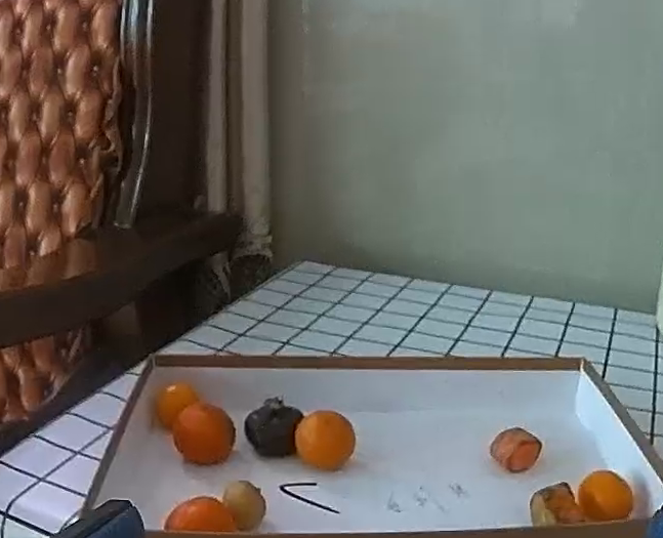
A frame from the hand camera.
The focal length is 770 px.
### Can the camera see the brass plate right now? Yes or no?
No.

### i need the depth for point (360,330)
29 inches.

